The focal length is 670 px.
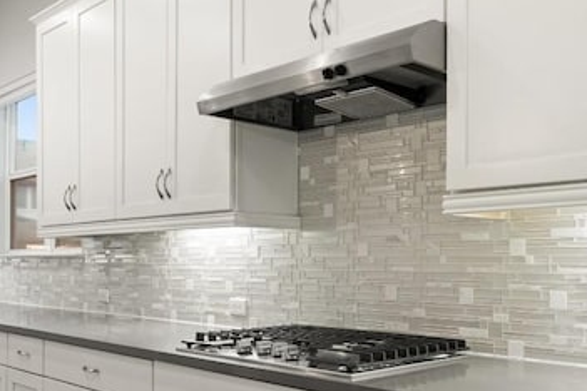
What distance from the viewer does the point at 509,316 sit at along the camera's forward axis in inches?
76.3

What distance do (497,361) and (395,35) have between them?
953 mm

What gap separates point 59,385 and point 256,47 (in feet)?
5.01

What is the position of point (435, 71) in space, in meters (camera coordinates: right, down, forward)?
(0.39, -0.34, 1.87)

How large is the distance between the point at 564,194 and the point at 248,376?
0.94 metres

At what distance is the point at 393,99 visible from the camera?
2103 millimetres

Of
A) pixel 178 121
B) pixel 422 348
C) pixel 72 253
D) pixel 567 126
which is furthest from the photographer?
pixel 72 253

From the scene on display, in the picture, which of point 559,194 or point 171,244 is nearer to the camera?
point 559,194

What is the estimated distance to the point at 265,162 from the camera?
8.43 ft

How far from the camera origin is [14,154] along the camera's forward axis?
5100 mm

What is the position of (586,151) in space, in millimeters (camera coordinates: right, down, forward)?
(671, -101, 1525)

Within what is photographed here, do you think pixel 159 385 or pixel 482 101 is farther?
pixel 159 385

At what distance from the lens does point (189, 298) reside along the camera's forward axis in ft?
10.3

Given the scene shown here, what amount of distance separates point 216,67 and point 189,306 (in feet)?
3.83

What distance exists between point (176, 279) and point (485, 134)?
6.30ft

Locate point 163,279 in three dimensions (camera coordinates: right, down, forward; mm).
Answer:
(-642, 420, 3303)

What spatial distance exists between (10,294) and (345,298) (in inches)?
125

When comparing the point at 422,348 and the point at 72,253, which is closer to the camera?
the point at 422,348

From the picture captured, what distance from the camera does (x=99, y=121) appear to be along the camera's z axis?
318cm

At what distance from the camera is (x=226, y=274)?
2939mm

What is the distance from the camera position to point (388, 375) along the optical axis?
163 centimetres

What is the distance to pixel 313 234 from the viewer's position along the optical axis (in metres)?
2.57

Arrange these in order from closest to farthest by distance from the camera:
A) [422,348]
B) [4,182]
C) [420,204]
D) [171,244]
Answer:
[422,348] < [420,204] < [171,244] < [4,182]
